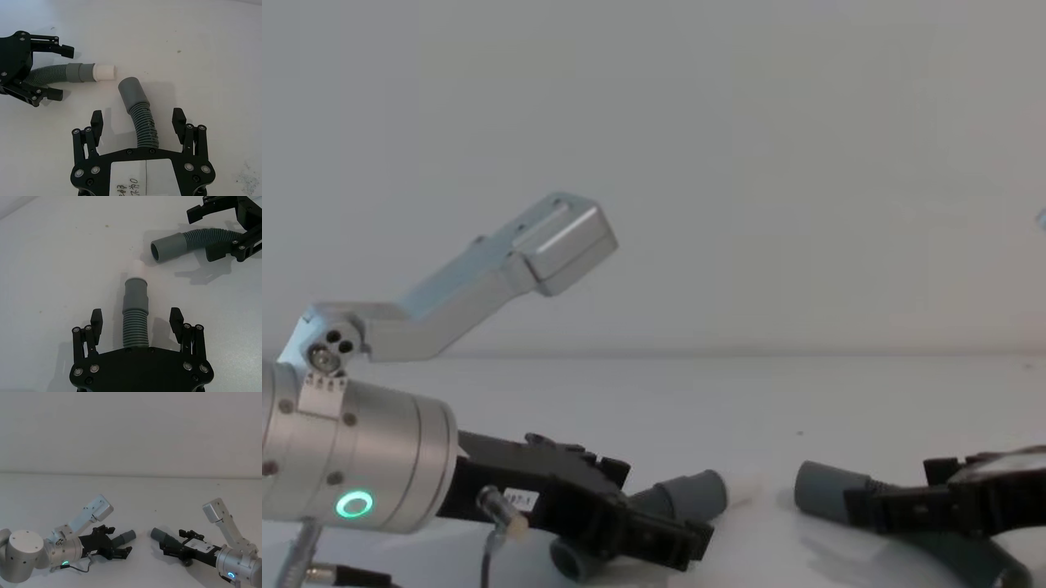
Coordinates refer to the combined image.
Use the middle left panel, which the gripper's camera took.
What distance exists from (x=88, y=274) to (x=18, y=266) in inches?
2.96

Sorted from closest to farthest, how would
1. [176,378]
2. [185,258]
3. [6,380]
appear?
[176,378], [6,380], [185,258]

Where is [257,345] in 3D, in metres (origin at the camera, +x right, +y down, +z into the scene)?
(0.122, 0.049, 0.154)

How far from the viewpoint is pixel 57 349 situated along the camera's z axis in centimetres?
13.1

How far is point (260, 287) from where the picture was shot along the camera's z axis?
195 mm

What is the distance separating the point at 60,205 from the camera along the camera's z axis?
238mm

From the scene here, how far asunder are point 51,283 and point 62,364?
0.081 m

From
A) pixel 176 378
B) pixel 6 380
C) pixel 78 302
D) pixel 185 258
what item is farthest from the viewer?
pixel 185 258

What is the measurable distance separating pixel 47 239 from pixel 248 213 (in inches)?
8.60

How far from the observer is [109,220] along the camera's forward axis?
0.762ft

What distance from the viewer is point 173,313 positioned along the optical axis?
14.2 cm

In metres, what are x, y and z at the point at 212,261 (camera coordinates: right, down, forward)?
(0.108, -0.043, 0.210)

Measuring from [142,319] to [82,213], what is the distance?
192mm

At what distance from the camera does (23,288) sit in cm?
15.7

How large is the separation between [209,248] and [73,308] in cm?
13.9

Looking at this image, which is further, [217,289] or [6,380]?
[217,289]

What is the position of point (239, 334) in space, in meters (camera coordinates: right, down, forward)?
(0.108, 0.040, 0.158)

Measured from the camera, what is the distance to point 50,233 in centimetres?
20.3

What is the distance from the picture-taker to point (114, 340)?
5.53 inches

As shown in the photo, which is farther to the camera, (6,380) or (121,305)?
(121,305)

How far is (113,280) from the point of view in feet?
0.574

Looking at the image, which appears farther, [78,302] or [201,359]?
[78,302]

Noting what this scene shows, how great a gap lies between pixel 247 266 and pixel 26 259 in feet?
0.898
